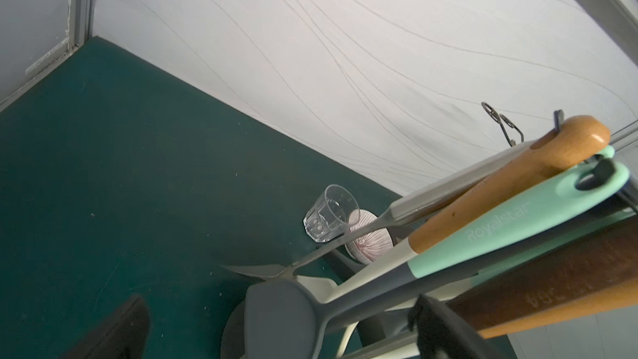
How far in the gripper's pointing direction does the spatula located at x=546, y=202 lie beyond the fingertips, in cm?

6.0 cm along the approach axis.

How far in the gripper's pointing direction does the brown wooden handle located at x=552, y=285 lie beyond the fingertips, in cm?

4.2 cm along the approach axis.

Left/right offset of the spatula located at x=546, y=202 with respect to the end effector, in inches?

My estimate is 5.7 in to the right.

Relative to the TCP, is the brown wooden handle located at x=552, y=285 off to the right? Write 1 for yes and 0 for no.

1

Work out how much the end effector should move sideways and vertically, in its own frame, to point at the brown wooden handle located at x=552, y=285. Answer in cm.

Move 14.8 cm to the right and 3.9 cm down.

